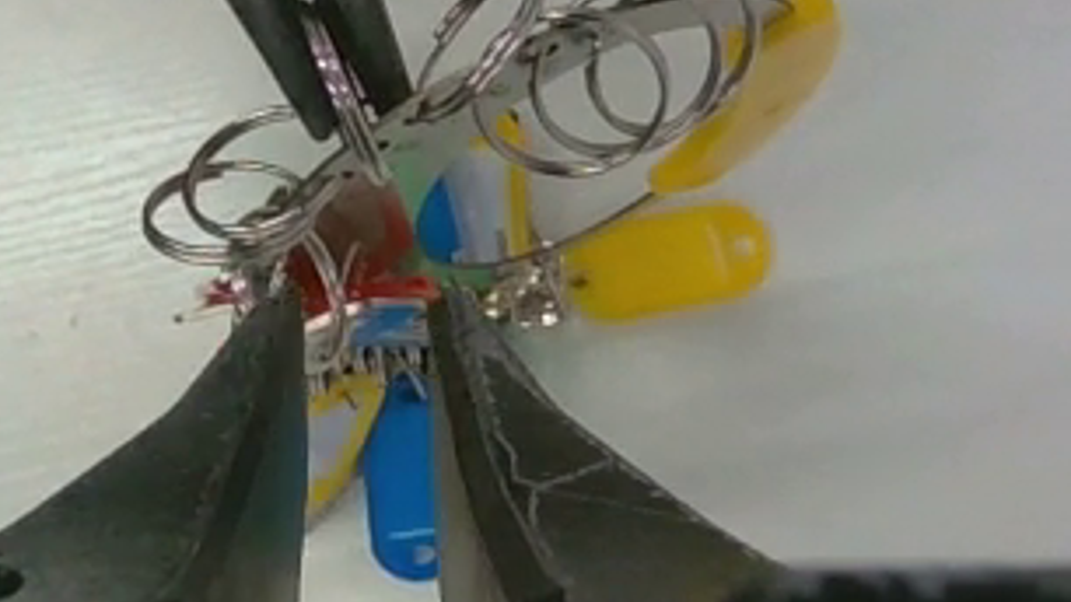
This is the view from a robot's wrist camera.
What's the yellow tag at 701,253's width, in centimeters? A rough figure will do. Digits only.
2
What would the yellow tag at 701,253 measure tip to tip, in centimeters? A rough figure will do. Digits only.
4
